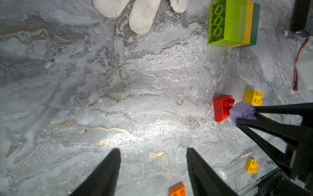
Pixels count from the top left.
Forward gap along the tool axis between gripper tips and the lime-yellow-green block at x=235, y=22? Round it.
approximately 14 centimetres

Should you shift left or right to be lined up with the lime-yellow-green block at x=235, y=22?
right

